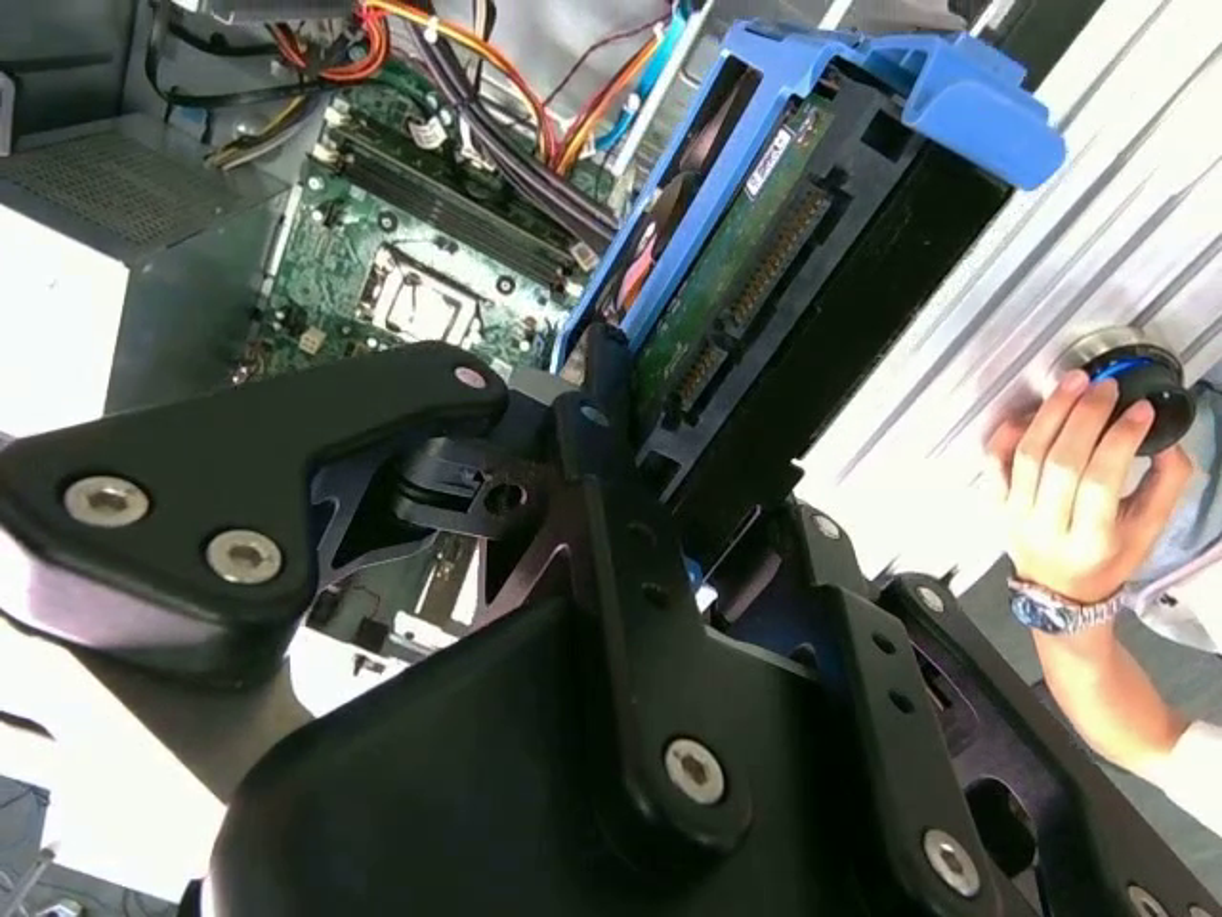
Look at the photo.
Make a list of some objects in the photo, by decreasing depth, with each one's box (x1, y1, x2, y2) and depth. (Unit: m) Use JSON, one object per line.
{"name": "silver wristwatch", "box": [1010, 579, 1123, 634], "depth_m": 0.512}
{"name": "green motherboard", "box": [235, 65, 586, 382], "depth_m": 0.433}
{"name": "metal power supply", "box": [0, 117, 284, 436], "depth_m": 0.305}
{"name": "green motherboard", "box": [634, 96, 834, 424], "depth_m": 0.111}

